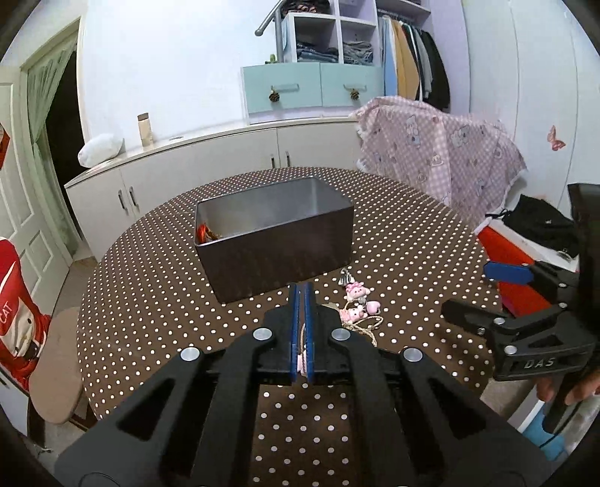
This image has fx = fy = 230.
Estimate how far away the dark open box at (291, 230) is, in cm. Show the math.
True size: about 13.6 cm
Opposite edges: (198, 256), (354, 213)
Apparent size = sqrt((354 - 198)^2 + (256 - 213)^2) = 162 px
Distance = focal length * true size / apparent size = 230 * 13.6 / 162 = 19.3 cm
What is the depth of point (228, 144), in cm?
90.1
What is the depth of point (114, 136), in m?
0.977
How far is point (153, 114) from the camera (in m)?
1.056
